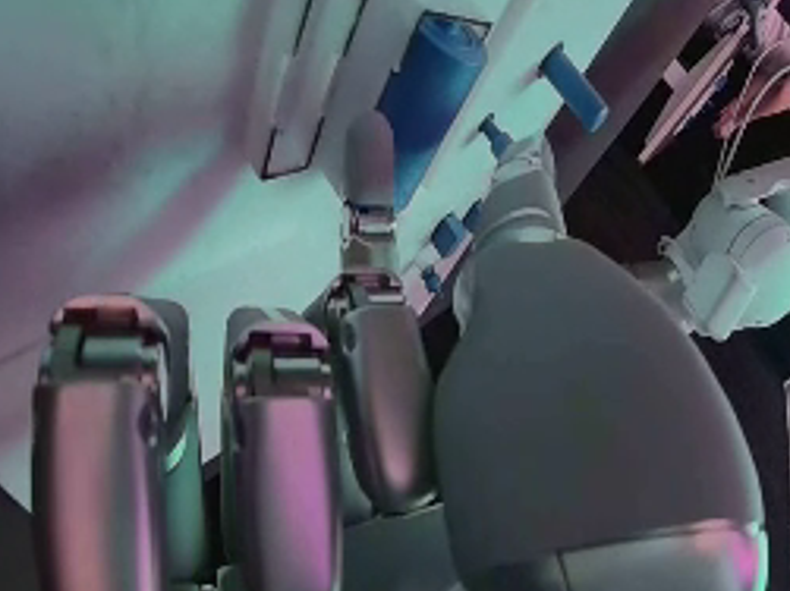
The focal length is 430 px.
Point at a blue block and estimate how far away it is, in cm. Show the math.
Location: (435, 95)
Edge pixels: (385, 87), (455, 122)
Apparent size = sqrt((455 - 385)^2 + (122 - 87)^2) = 78 px
Actual size ≈ 2.4 cm
Depth = focal length * actual size / apparent size = 430 * 2.4 / 78 = 13.2 cm
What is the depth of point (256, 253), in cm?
16.8
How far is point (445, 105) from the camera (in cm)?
12.9
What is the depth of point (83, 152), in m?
0.08
